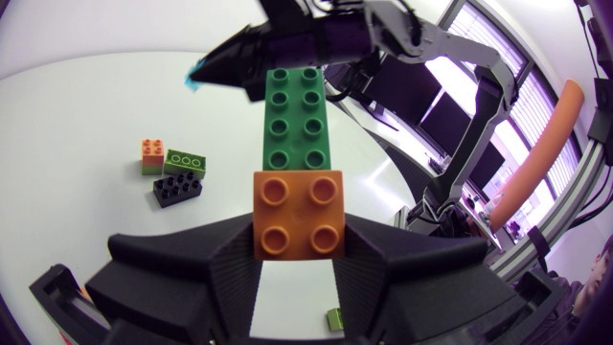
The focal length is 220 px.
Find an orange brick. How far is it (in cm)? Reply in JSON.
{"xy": [299, 211], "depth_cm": 8.2}
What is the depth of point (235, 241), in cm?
6.1
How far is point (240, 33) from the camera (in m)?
0.219
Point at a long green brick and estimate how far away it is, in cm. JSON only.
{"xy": [297, 144], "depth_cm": 9.6}
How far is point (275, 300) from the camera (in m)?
0.221
